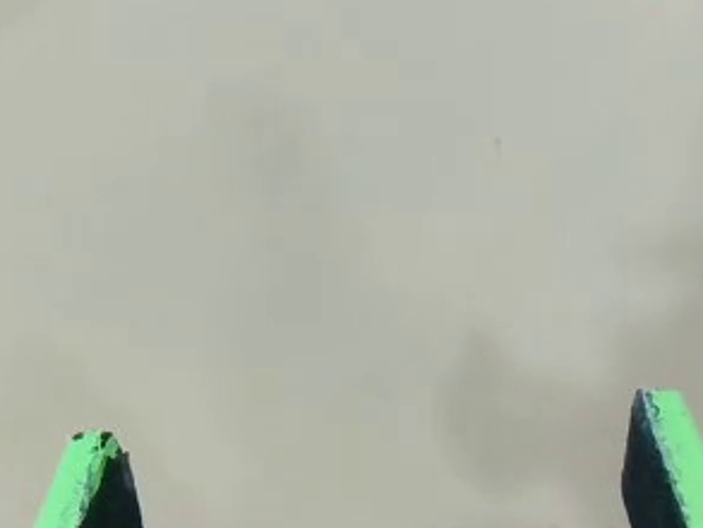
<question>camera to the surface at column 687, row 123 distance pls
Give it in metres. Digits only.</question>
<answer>0.408</answer>
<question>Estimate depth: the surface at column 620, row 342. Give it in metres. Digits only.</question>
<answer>0.404</answer>
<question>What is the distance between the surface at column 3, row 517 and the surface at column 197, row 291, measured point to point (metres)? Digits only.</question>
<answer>0.193</answer>
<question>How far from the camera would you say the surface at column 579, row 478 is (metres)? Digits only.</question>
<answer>0.402</answer>
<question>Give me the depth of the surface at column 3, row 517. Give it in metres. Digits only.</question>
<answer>0.498</answer>
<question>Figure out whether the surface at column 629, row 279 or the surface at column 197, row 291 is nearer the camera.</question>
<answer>surface at column 629, row 279</answer>
